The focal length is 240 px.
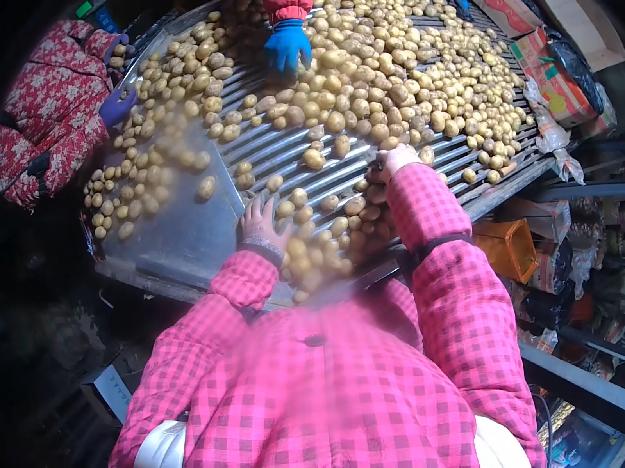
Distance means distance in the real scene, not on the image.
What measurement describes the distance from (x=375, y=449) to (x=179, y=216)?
569mm

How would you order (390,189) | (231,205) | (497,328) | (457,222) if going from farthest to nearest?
1. (231,205)
2. (390,189)
3. (457,222)
4. (497,328)

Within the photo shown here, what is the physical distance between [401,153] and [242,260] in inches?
13.92

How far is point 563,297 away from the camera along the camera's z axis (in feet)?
3.012

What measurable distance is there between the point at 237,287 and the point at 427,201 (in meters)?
0.323

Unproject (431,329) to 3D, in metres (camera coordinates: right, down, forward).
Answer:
(0.136, 0.108, 0.235)

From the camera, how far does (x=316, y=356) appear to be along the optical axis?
0.181 meters

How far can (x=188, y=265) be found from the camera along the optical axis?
1.603 feet

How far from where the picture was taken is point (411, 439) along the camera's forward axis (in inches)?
3.53

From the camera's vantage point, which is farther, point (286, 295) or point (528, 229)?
point (528, 229)

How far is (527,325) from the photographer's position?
1212 mm

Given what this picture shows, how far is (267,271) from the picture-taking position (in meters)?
0.409

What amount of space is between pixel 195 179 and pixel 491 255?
4.714ft

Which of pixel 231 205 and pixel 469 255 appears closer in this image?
pixel 469 255

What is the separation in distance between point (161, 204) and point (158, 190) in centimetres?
3.6

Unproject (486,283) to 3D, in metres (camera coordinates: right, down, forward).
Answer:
(0.201, 0.053, 0.223)

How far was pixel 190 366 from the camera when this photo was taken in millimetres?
235

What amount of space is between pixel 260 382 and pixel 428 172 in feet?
1.199

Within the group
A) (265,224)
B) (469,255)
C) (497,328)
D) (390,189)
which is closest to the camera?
(497,328)

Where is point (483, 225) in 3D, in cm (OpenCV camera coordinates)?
(113.5, -8.7, 131.7)

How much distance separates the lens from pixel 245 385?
14.3 cm

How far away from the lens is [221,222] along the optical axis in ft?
1.667

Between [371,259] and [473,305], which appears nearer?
[473,305]
